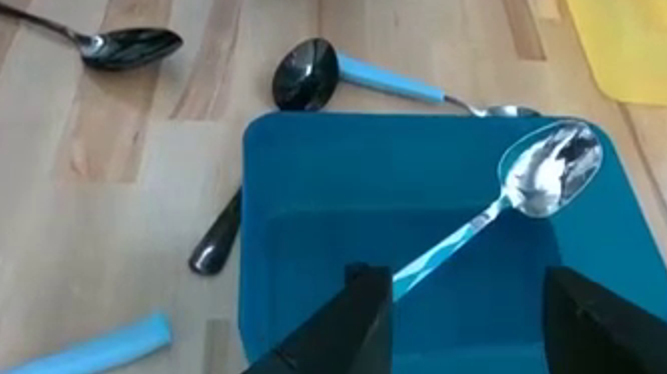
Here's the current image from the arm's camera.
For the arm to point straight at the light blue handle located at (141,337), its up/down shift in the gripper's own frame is 10.4 centimetres down.
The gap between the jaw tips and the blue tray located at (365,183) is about 24.1 centimetres.
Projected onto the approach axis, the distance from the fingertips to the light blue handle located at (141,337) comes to 14.9 centimetres.
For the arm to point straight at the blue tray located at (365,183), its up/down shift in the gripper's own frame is 6.1 centimetres down.
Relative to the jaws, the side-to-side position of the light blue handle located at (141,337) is 13.3 centimetres to the left.
